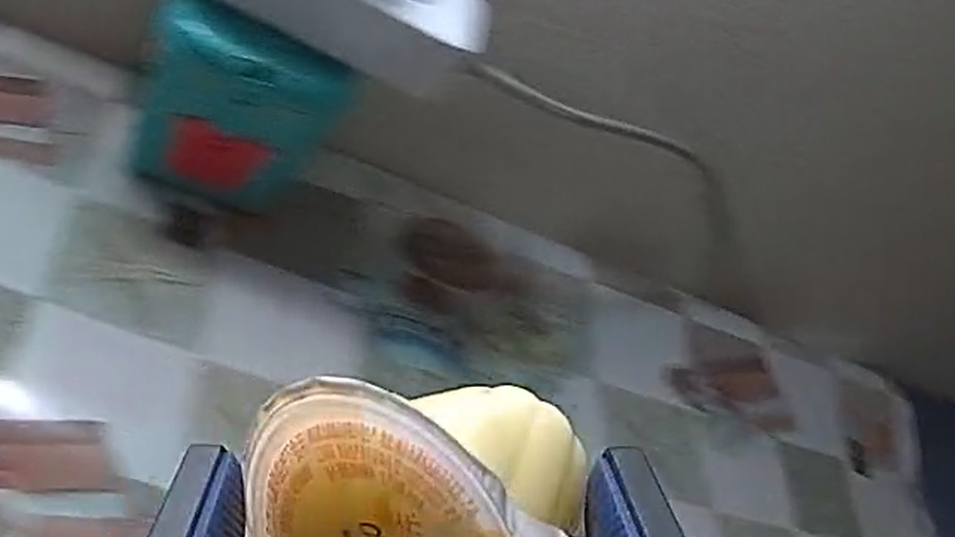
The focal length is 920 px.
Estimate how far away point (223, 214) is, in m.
0.395
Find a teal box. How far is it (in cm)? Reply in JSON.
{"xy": [241, 104], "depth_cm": 34.9}
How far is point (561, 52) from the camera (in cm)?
42.6
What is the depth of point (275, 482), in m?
0.114
